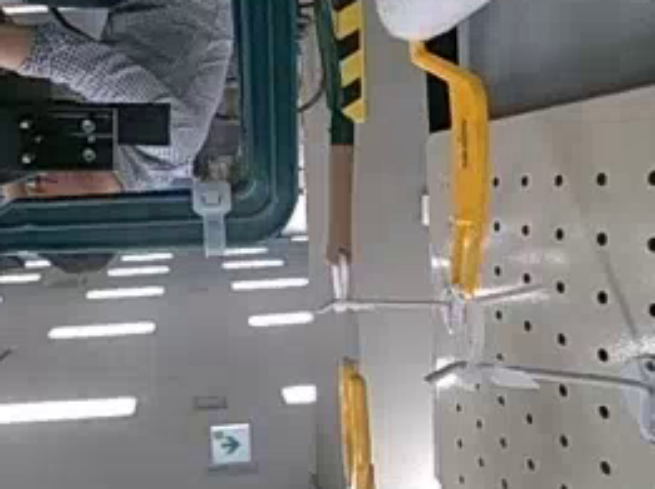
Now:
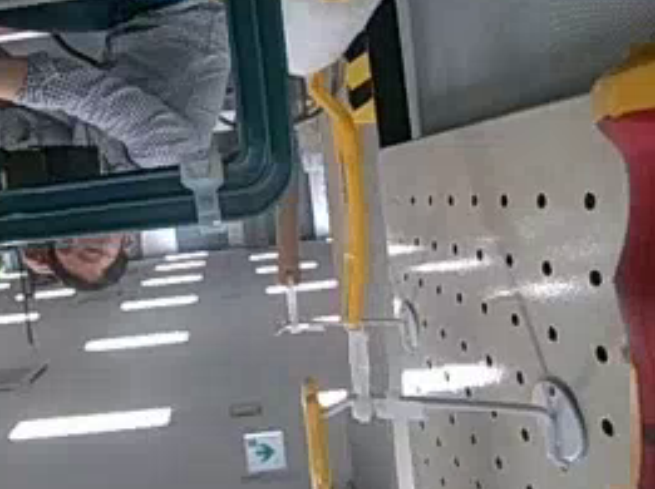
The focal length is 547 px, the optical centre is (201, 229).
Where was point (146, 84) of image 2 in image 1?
[150, 65]
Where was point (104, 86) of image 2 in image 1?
[111, 63]
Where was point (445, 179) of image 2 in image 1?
[519, 160]
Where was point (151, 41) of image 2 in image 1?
[155, 22]
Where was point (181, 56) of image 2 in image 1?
[185, 40]
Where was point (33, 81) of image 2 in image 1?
[41, 51]
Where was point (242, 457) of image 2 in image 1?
[207, 449]
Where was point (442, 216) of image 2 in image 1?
[511, 198]
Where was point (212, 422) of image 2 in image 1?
[176, 413]
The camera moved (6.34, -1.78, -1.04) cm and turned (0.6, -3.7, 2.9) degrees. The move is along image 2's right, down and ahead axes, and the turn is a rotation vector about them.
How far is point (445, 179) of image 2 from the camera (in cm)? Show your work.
In image 1: (519, 160)
Lens distortion: small
Without the rotation = (519, 160) rotated by (-0.6, 3.7, -2.9) degrees = (564, 146)
Disparity in x = 564 - 445 = 119 px
Pixels from centre = 564 - 201 = 363 px
Depth = (focal length · move right - pixels from centre · move ahead) / disparity = (547 · 6.34 - 363 · (-1.04)) / 119 = (3467.98 - (-377.52)) / 119 = 3845.5 / 119 = 32.3 cm
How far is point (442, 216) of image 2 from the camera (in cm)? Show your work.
In image 1: (511, 198)
Lens distortion: small
Without the rotation = (511, 198) rotated by (-0.6, 3.7, -2.9) degrees = (557, 185)
Disparity in x = 557 - 442 = 115 px
Pixels from centre = 557 - 201 = 356 px
Depth = (focal length · move right - pixels from centre · move ahead) / disparity = (547 · 6.34 - 356 · (-1.04)) / 115 = (3467.98 - (-370.24)) / 115 = 3838.22 / 115 = 33.4 cm
